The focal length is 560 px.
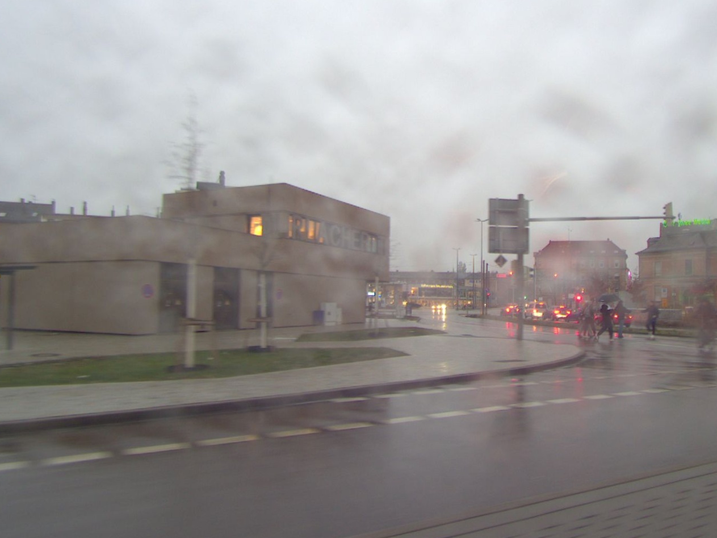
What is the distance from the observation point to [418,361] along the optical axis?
1277cm

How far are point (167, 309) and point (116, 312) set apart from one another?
1943mm

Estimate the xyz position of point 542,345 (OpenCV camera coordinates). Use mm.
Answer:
(5865, 2348, 17332)

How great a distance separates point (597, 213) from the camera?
25055 millimetres

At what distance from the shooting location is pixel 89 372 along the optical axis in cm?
1241

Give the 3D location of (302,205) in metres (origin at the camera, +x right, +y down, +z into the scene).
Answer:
(-3.12, -3.44, 32.31)

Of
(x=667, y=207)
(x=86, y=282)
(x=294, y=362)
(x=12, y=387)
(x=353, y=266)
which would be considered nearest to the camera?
(x=12, y=387)

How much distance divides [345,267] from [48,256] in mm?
16781

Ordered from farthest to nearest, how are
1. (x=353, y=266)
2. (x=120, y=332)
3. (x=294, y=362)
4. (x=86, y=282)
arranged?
1. (x=353, y=266)
2. (x=86, y=282)
3. (x=120, y=332)
4. (x=294, y=362)

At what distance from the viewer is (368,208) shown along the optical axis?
39.1 m

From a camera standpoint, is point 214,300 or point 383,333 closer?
point 383,333

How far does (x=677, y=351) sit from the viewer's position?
5388 centimetres

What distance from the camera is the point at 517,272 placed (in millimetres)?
24216

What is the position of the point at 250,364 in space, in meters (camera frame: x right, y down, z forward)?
(-2.30, 1.98, 12.28)

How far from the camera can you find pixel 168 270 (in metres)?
23.5

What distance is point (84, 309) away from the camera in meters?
23.9

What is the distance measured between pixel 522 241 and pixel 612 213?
15.3 ft

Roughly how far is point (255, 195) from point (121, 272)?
33.4ft

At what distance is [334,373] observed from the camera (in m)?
10.7

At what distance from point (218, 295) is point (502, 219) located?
13.6 meters

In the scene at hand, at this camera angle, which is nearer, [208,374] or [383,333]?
[208,374]

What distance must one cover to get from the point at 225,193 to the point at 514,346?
20827 mm

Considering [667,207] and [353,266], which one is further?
[353,266]
